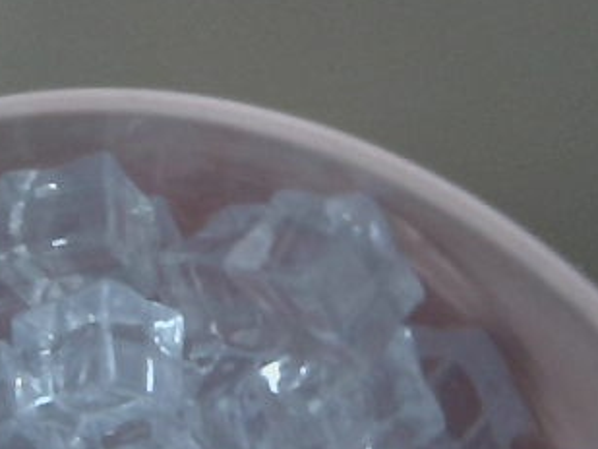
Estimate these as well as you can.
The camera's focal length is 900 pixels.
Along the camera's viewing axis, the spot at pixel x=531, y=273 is 20.7 cm out.
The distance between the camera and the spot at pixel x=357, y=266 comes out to 16.0 cm.
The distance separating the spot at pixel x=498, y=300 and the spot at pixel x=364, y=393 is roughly 4.5 cm.
